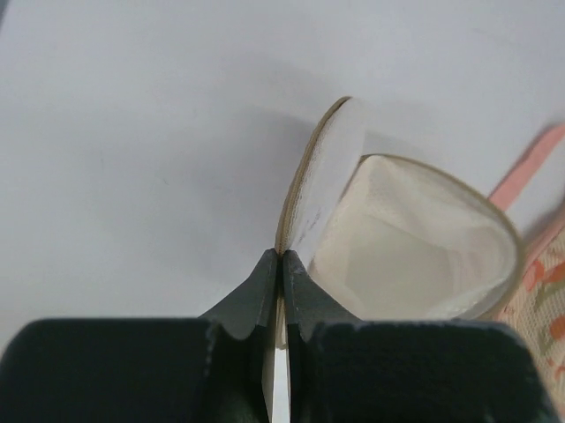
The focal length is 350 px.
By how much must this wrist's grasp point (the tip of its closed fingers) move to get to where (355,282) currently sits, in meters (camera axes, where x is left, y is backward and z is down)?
(-0.062, -0.147, 0.039)

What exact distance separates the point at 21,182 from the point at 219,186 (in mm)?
172

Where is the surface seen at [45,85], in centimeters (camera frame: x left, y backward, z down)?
(21.0, -30.1, -11.6)

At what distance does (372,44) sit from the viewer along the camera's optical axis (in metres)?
0.320

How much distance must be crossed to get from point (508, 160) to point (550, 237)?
79 millimetres

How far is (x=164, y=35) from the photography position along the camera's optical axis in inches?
12.13

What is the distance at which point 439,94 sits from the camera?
0.323m

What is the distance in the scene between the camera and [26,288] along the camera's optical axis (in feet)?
0.979

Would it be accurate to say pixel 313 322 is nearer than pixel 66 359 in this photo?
No

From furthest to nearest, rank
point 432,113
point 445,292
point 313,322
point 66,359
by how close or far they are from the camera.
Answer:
1. point 432,113
2. point 445,292
3. point 313,322
4. point 66,359

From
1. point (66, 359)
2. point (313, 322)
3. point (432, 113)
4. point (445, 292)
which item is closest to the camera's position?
point (66, 359)

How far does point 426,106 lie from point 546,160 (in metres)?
0.128

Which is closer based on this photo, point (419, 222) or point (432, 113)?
point (419, 222)

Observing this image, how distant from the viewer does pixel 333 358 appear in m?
0.032

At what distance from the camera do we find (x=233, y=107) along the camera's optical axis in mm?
311

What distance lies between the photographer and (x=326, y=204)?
278mm

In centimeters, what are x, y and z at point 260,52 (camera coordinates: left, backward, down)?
(2.1, -31.3, -15.0)

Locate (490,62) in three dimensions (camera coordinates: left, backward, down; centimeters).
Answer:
(-19.7, -32.7, -14.8)

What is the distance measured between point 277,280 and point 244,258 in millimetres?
191

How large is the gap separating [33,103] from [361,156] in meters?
0.292

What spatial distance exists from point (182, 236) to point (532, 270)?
12.35 inches

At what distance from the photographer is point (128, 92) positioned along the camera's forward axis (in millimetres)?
305

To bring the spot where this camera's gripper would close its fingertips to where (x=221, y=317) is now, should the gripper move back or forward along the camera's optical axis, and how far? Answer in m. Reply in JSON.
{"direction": "back", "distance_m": 0.071}

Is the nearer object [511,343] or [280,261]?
[511,343]

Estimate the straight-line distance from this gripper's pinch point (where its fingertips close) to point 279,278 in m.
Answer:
0.023

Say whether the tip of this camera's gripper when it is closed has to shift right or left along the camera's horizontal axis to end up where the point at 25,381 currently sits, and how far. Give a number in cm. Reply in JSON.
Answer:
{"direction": "left", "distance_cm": 2.1}

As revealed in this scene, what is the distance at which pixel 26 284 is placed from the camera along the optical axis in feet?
0.979
